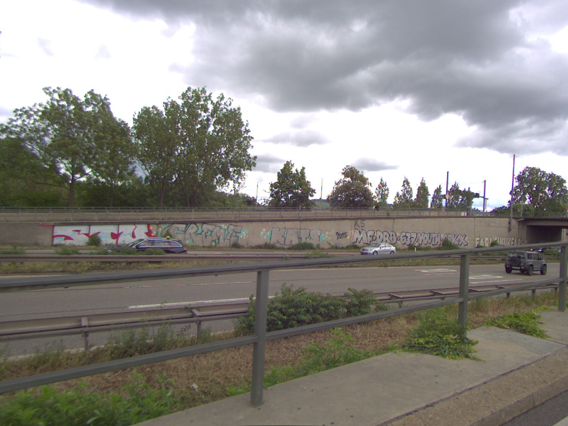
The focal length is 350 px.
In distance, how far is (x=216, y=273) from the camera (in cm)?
1733

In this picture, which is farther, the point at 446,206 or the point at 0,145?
the point at 446,206

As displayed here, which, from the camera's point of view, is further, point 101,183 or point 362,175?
point 362,175

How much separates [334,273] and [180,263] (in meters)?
8.42

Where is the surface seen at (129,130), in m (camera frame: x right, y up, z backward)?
(-17.45, 8.92, -39.43)

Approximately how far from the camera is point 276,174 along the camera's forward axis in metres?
53.3

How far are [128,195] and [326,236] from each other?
28.2 m

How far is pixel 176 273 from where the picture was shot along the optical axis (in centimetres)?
1650

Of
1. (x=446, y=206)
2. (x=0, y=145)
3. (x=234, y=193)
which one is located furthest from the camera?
(x=446, y=206)

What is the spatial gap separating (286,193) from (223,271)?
114 feet

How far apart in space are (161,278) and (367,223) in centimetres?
3572

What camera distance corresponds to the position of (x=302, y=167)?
53.7 m

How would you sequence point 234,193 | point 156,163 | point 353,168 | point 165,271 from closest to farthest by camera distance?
point 165,271
point 156,163
point 234,193
point 353,168

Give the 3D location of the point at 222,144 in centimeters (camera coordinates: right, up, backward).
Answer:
(-905, 971, -5154)

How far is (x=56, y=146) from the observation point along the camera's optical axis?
119 ft

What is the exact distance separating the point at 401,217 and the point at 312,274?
3564cm

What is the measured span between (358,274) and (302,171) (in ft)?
114

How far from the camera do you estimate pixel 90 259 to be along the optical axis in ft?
54.8

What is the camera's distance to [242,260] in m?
20.3

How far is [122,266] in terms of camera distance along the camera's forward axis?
1720 centimetres

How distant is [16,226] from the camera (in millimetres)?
26574

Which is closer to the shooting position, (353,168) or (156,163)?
(156,163)

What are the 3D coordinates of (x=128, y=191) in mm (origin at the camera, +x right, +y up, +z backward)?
(-21727, 2820, -48841)
